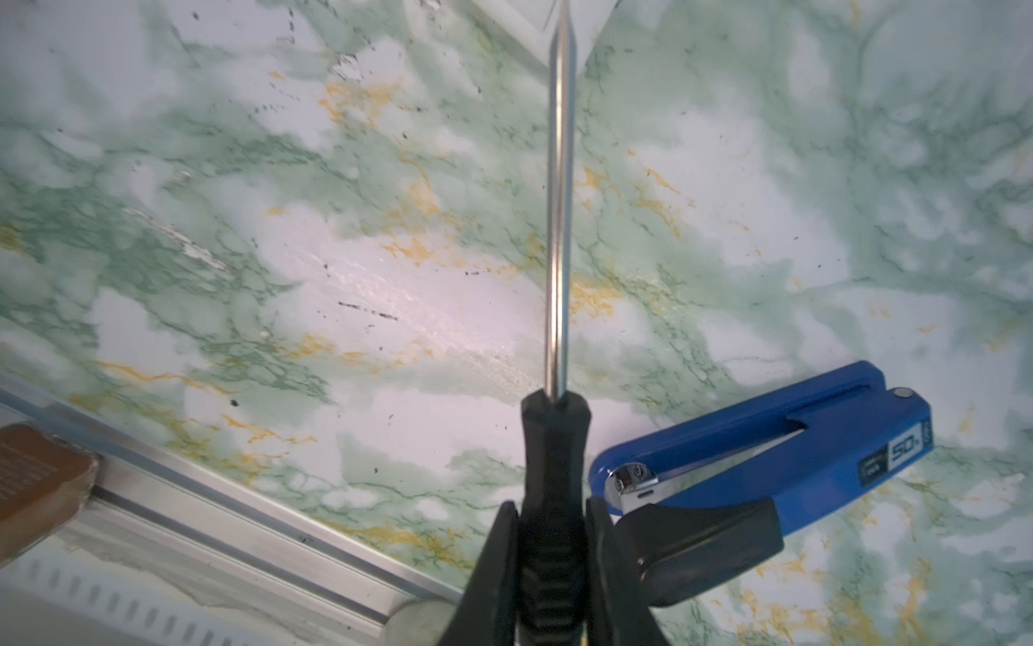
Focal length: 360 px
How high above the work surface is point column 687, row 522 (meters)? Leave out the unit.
0.044
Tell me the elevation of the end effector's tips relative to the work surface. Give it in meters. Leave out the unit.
0.085
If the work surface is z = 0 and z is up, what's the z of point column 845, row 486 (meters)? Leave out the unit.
0.040
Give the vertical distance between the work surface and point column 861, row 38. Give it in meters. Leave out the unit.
0.000
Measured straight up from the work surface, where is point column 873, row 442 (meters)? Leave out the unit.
0.036
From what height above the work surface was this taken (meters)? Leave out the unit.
0.162
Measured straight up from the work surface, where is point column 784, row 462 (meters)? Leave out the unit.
0.033
